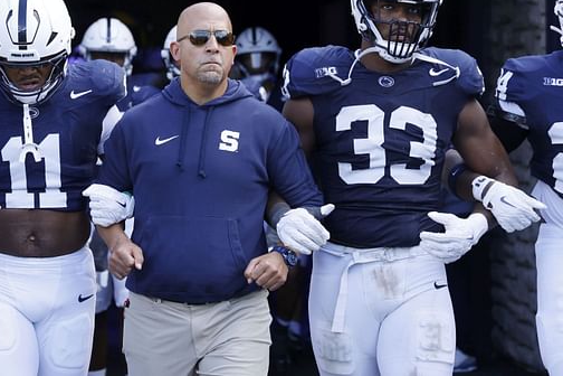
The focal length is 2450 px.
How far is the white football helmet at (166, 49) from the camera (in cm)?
1445.7
